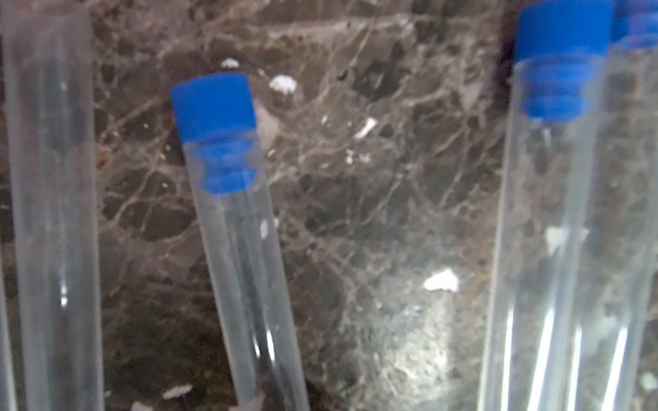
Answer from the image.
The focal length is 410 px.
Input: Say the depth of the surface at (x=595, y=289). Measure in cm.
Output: 10
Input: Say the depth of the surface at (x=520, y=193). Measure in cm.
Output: 10
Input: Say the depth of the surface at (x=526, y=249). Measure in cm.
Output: 10
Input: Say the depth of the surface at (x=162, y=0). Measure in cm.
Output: 8
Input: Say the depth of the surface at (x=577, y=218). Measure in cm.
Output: 10
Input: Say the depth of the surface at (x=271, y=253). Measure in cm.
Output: 9
